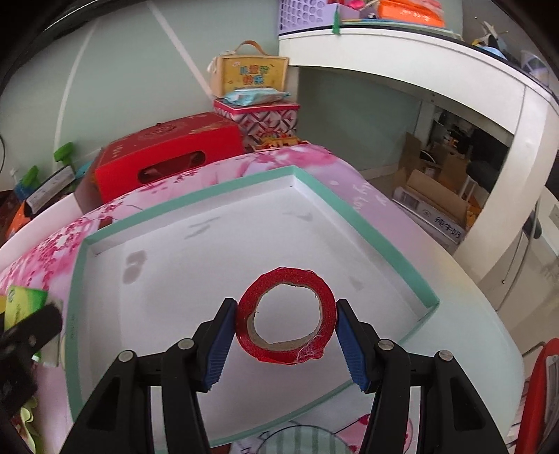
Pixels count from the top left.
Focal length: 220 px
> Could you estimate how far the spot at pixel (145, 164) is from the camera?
About 346 mm
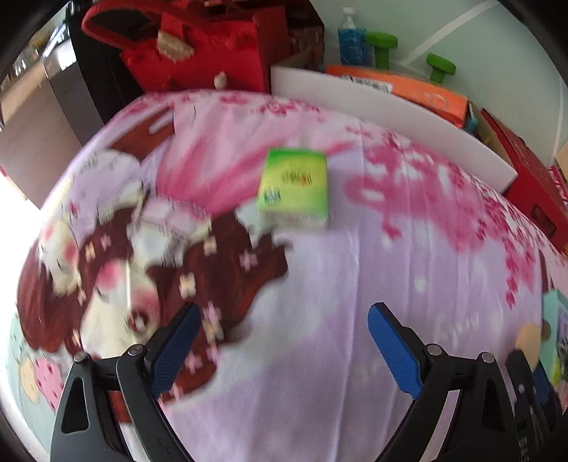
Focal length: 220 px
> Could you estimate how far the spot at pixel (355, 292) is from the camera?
About 132 mm
